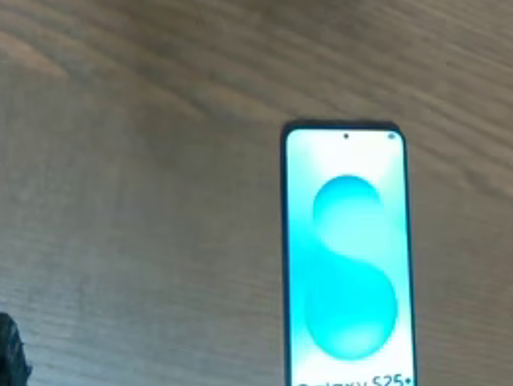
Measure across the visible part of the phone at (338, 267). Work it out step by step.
True span ≈ 7.4 cm
Endpoints: (285, 269), (410, 266)
Span in pixels = sqrt((410 - 285)^2 + (269 - 266)^2) = 125 px
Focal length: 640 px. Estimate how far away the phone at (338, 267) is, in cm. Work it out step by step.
Depth = focal length * true span / span in pixels = 640 * 7.4 / 125 = 37.9 cm
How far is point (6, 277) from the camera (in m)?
0.308
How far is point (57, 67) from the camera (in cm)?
33.1
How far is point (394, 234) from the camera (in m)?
0.369
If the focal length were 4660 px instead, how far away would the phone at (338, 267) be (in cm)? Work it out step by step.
Depth = focal length * true span / span in pixels = 4660 * 7.4 / 125 = 275.9 cm
